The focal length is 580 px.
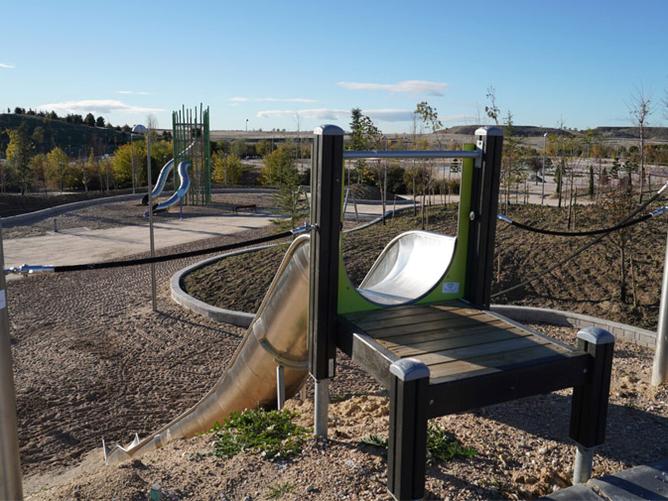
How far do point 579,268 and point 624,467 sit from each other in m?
5.76

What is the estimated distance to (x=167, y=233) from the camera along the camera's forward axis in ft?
55.3

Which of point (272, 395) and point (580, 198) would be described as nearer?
point (272, 395)

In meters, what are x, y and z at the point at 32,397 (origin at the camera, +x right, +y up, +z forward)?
(-3.21, -1.56, 6.14)

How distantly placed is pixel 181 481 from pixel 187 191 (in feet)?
64.0

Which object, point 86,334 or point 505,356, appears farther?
point 86,334

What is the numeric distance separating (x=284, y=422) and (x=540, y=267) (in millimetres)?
6172

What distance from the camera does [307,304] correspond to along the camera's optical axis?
416cm

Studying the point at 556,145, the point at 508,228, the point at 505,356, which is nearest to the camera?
the point at 505,356

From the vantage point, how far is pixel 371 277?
5.27 m

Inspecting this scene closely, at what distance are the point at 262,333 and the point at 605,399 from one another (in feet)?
8.01

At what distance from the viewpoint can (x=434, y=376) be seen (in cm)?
286

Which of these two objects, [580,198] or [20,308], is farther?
[580,198]

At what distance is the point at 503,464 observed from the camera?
3252mm

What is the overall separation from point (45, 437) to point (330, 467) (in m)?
3.55

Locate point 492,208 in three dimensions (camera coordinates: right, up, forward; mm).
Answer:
(1072, 281, 3935)

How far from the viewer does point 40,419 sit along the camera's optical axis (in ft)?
18.7

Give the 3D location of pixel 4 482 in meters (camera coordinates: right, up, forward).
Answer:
(-1.35, -0.95, 2.37)

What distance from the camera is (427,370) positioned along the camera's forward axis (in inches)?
101

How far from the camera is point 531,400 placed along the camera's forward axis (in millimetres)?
4342

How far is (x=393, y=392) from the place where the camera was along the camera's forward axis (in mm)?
2636

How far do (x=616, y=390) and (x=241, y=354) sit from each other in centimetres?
292

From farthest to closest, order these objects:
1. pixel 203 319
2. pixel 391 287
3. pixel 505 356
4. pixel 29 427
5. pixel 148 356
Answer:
pixel 203 319
pixel 148 356
pixel 29 427
pixel 391 287
pixel 505 356
